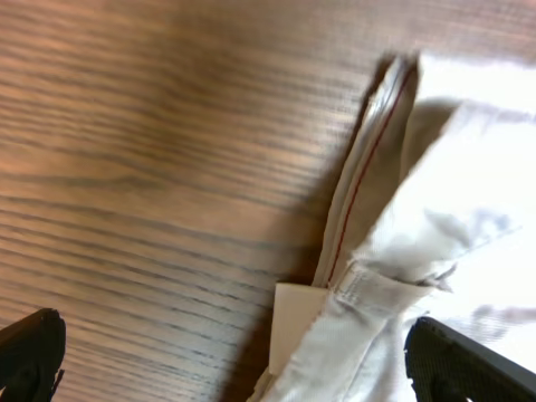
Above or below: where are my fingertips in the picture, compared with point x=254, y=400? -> In the picture, the fingertips are above point x=254, y=400.
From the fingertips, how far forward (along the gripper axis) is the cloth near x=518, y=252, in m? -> 0.044 meters or so.
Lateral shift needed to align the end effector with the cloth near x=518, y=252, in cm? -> That's 10.8 centimeters right.
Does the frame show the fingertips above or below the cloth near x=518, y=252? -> The fingertips appear below the cloth near x=518, y=252 in the frame.
